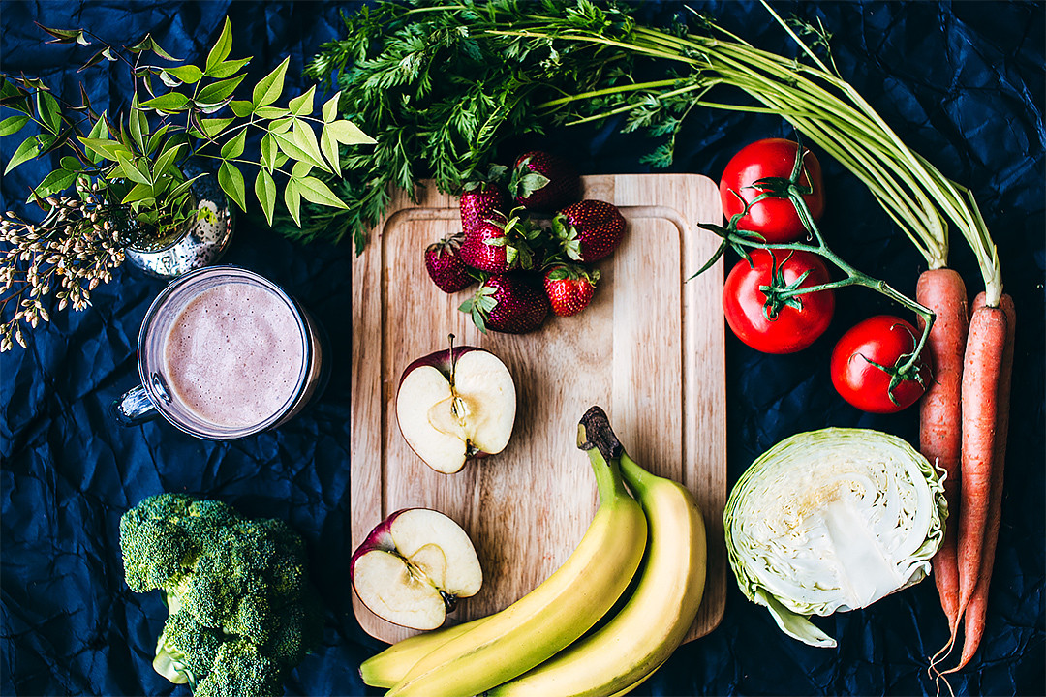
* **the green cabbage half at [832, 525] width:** 12.6 cm
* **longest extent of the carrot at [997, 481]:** 22.3 cm
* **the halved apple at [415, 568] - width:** 7.4 cm
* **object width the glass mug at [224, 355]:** 12.0 cm
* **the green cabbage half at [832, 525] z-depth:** 53.0 cm
